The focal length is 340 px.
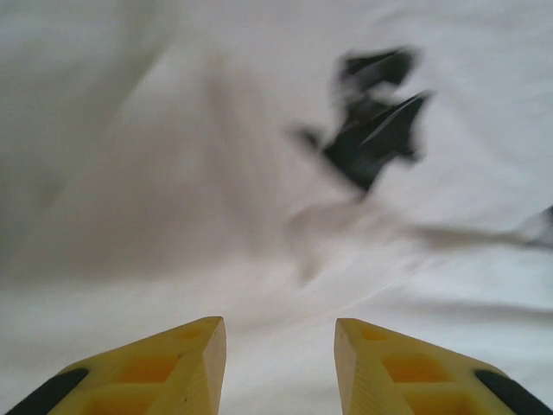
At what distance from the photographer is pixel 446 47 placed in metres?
0.230

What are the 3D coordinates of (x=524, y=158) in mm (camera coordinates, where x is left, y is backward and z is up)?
(-174, -235, 35)

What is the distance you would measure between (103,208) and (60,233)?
22 millimetres

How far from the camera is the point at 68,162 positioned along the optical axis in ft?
0.535

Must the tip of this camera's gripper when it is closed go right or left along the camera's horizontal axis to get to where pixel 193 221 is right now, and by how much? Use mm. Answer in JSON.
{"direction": "left", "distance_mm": 42}

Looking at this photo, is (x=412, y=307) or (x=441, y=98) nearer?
(x=412, y=307)

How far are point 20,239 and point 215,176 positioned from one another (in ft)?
0.307

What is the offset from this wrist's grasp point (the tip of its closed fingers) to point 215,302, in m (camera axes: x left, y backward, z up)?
(0.031, -0.077, -0.012)

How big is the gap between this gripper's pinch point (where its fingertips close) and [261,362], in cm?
9.0

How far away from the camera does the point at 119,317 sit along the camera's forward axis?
0.524 feet

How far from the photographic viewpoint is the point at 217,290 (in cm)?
17.2

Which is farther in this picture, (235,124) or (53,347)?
(235,124)

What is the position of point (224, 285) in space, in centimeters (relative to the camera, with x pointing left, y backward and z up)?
(2.6, -17.3, -3.9)

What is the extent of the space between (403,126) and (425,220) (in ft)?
0.197

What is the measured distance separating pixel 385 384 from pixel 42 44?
206 mm

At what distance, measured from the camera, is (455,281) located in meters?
0.207

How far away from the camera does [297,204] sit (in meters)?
0.189

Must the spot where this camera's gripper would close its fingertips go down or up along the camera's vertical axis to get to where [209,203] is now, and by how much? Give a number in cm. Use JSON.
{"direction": "up", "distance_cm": 3.7}

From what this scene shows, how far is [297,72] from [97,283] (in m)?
0.156

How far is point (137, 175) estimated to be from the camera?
0.558 feet

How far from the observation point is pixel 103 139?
0.169 meters

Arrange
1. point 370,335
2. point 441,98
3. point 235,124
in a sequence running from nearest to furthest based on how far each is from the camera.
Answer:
point 370,335 < point 235,124 < point 441,98

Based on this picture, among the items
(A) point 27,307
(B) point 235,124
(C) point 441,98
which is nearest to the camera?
(A) point 27,307

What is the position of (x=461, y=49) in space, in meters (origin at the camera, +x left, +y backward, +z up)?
(-0.129, -0.233, 0.110)

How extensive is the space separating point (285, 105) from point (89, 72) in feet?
0.339

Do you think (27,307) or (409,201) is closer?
(27,307)

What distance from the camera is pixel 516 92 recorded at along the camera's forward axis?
0.789 feet
